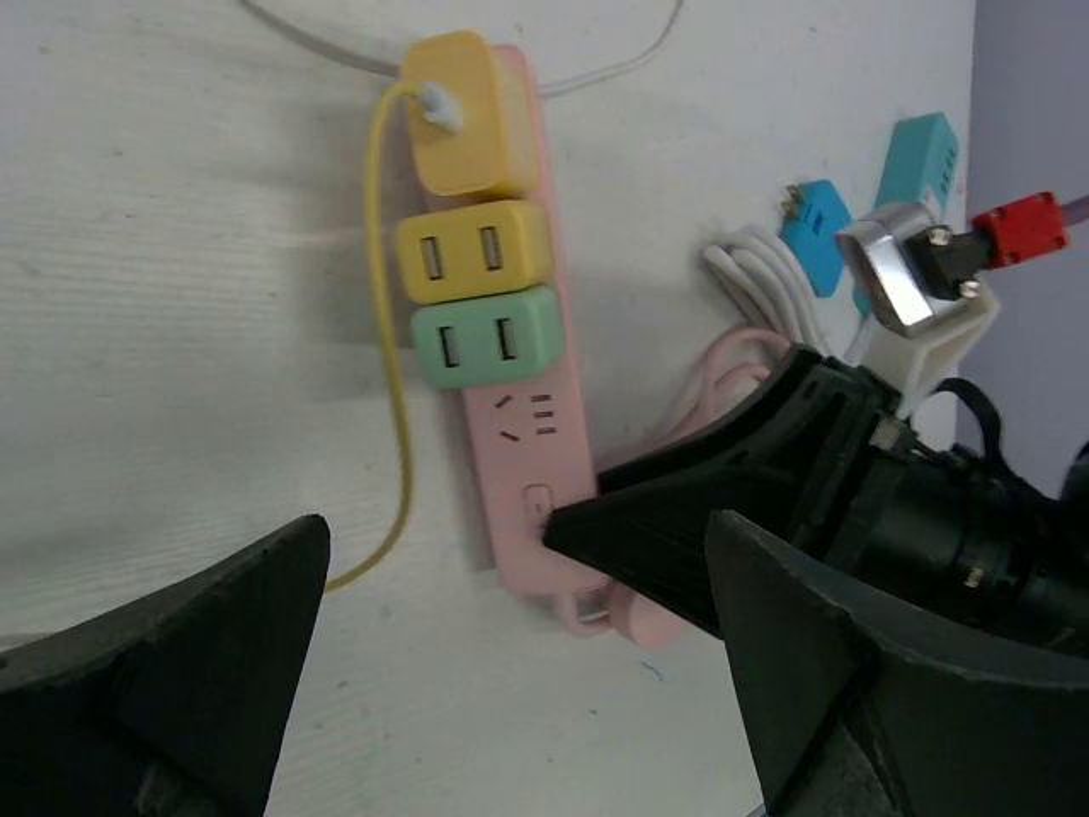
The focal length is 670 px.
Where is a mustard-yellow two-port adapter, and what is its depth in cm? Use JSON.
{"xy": [473, 251], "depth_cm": 19.2}
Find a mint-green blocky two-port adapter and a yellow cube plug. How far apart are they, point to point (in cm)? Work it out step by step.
Mint-green blocky two-port adapter: pixel (485, 336), depth: about 19.8 cm
Yellow cube plug: pixel (463, 119), depth: about 18.5 cm
Difference across the image: about 5.9 cm
Depth difference = 19.8 - 18.5 = 1.3 cm
Distance = sqrt(difference across the image^2 + depth difference^2) = sqrt(5.9^2 + 1.3^2) = 6.0 cm
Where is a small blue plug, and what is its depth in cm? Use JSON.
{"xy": [814, 230], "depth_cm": 40.9}
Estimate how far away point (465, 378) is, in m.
0.20
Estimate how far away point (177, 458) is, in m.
0.20
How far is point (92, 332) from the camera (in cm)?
18.6
